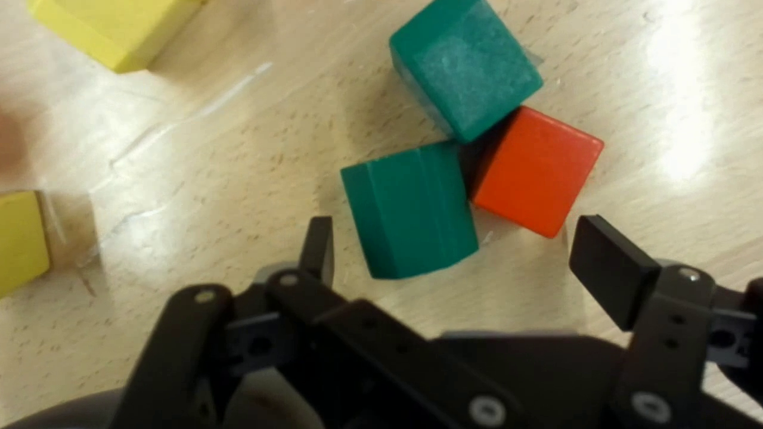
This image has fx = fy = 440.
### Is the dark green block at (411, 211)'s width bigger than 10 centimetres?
No.

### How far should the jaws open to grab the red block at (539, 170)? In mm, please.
32 millimetres.

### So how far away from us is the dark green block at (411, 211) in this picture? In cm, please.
14.9 centimetres.

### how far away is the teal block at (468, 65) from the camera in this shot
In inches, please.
5.2 inches.

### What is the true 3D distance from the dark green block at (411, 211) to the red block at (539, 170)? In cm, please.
4.5 centimetres.

